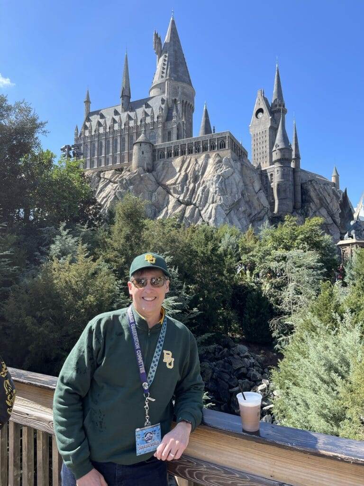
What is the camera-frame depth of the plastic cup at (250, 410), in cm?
187.1
